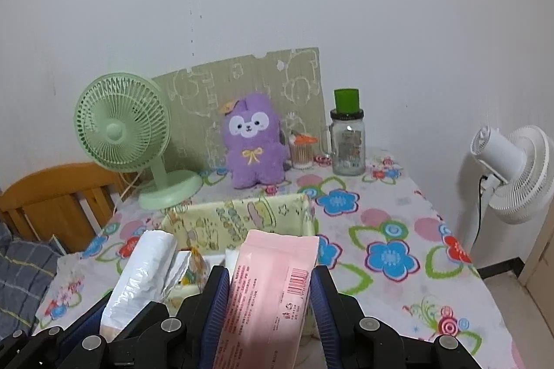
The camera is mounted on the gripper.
How far from the green fan at (122,116) is the flowered cloth at (389,252)? Reply in plain English.
Answer: 20.0 inches
What's the depth of the flowered cloth in this frame? Reply in plain English.
Answer: Approximately 14.2 inches.
Set the gripper width for the purple plush: how wide is it? Reply in plain English.
Answer: About 4.8 inches.
